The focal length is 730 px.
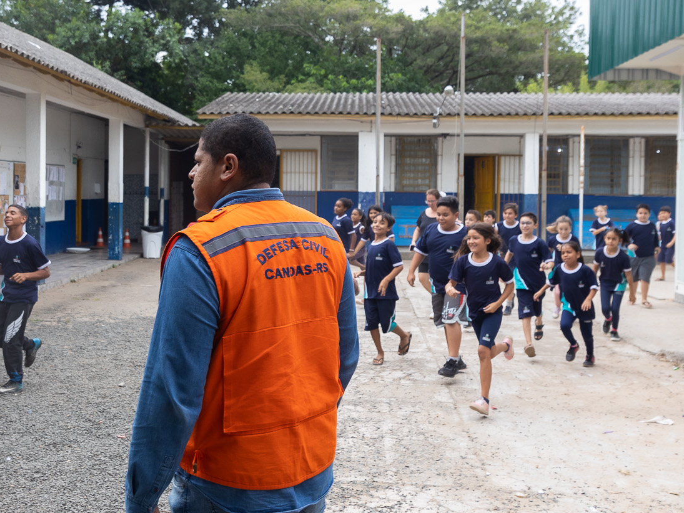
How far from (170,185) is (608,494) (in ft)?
62.3

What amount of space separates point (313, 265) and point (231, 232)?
263 mm

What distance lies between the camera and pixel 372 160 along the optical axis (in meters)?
19.1

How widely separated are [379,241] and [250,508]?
5673mm

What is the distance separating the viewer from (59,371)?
6517mm

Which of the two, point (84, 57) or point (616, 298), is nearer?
point (616, 298)

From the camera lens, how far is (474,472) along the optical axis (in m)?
4.54

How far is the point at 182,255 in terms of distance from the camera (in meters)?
1.73

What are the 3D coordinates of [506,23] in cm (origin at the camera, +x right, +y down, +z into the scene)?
(716, -1030, 3272)

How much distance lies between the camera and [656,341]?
8656mm

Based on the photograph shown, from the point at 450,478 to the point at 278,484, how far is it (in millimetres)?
2803

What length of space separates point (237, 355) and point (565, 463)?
11.7 ft

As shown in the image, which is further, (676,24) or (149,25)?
(149,25)

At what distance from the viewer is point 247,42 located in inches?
1038

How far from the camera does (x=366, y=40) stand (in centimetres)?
2629

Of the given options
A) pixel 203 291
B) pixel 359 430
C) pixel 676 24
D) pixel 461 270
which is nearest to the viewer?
pixel 203 291

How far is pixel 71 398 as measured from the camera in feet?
18.6

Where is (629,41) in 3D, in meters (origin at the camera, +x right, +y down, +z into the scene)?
(3.80, -2.89, 10.12)

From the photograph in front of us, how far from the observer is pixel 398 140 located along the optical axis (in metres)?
19.8

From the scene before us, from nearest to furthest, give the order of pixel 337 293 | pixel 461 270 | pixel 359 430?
pixel 337 293, pixel 359 430, pixel 461 270

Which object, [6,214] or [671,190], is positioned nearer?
[6,214]

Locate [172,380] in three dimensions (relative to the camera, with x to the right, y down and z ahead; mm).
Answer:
(-399, 290, 1707)

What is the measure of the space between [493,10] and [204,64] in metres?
16.4
